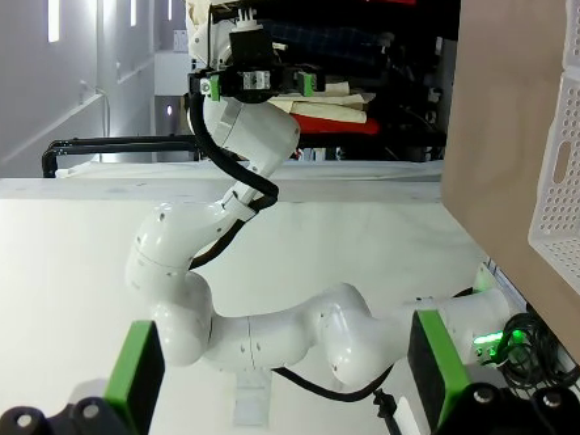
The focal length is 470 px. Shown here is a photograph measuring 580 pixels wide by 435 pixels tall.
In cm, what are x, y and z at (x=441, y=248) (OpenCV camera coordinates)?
(66.8, 14.0, 202.5)

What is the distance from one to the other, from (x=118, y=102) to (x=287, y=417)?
3285 millimetres

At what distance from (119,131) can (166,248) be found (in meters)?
3.945

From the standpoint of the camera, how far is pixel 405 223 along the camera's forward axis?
195.1cm

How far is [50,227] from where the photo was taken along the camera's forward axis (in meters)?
1.814

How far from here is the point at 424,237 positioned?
199.2 centimetres

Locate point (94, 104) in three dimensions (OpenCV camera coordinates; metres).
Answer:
(-1.592, -0.910, 3.586)

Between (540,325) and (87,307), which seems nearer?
(540,325)

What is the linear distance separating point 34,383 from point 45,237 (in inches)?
33.93

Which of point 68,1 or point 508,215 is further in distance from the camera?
point 68,1

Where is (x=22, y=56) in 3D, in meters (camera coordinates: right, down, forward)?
(-1.559, -0.917, 2.361)

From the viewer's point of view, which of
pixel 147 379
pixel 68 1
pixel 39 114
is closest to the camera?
pixel 147 379

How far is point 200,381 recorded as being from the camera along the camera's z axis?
2140 mm

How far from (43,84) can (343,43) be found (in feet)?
6.629

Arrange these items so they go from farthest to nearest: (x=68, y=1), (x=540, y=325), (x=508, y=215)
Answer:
(x=68, y=1), (x=540, y=325), (x=508, y=215)

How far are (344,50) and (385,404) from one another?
125.2 cm

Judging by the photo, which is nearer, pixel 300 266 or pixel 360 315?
pixel 360 315

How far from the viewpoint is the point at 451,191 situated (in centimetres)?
91.4

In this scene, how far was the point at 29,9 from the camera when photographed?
233.3 centimetres

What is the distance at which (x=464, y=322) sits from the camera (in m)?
0.893

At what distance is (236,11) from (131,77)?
14.737ft

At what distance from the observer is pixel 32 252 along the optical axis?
1846mm

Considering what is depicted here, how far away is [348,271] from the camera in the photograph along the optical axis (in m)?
2.000
